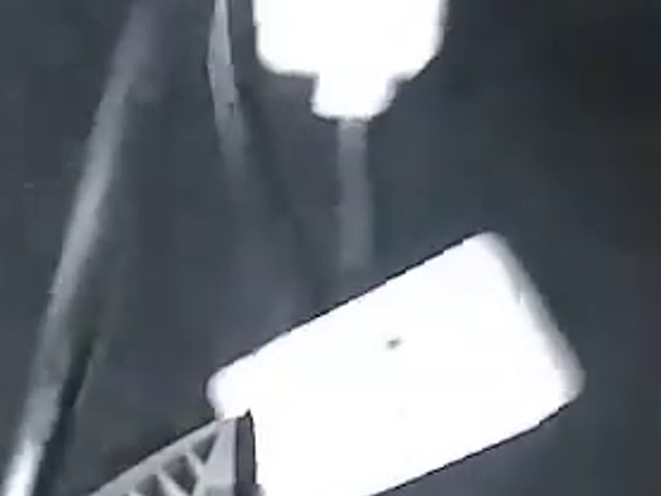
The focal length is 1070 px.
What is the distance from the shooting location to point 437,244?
19.1 centimetres

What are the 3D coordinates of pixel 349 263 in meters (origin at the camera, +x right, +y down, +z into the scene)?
(0.003, 0.003, 0.193)

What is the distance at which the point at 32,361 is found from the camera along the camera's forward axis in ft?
0.671

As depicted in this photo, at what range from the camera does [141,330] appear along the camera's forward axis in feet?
0.658

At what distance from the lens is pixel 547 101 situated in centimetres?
18.5

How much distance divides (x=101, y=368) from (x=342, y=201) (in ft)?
0.185

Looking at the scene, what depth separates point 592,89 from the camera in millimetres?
184

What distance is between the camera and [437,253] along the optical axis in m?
0.191

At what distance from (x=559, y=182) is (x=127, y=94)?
0.078 metres

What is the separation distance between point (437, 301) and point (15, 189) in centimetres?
8.0

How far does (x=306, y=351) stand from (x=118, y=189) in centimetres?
4.5

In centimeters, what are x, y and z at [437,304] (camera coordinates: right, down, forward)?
(1.9, 1.0, 19.2)

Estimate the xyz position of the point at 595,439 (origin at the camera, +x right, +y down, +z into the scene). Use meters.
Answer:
(0.047, 0.034, 0.192)

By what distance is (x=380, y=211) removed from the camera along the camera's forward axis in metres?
0.191

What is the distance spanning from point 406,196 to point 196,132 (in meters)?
0.039

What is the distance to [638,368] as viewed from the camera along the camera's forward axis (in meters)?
0.189

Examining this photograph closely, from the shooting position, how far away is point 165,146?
0.640 ft

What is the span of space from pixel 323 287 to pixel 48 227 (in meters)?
0.052
